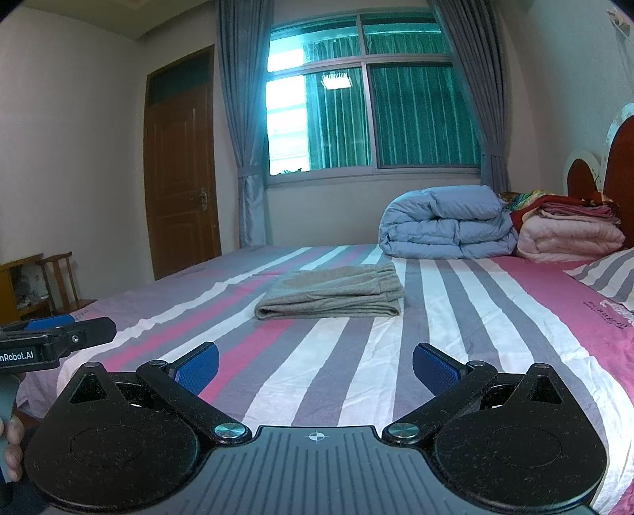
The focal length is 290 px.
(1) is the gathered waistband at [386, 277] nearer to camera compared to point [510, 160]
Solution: yep
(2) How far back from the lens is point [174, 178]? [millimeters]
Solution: 2173 millimeters.
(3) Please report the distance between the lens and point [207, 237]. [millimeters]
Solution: Approximately 2211 millimeters.
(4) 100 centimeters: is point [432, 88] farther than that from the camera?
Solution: yep
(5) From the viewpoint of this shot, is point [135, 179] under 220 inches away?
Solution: yep
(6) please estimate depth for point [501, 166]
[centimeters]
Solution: 153.6 centimeters or so.
